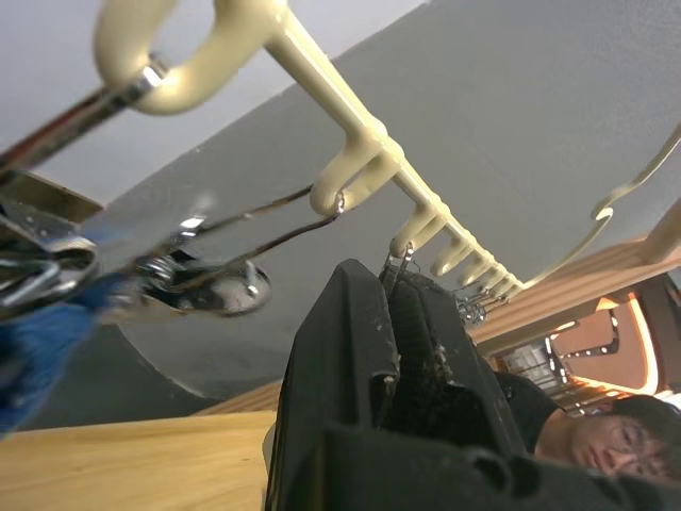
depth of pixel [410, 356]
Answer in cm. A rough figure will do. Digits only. 7
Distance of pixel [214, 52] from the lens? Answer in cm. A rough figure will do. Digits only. 6
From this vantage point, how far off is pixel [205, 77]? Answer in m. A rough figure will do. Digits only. 0.07
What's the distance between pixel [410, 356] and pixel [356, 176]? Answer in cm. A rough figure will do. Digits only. 5
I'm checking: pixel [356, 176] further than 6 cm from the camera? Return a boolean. true
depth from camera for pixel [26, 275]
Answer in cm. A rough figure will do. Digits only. 10
